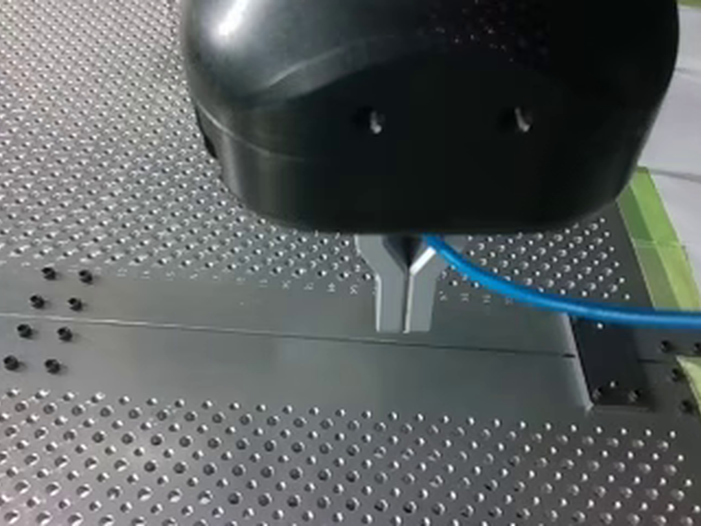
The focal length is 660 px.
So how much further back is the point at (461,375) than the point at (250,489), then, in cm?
Around 8 centimeters, I think.

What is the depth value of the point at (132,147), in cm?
The camera is 68 centimeters from the point at (132,147).

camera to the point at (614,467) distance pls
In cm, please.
Around 49 centimeters.

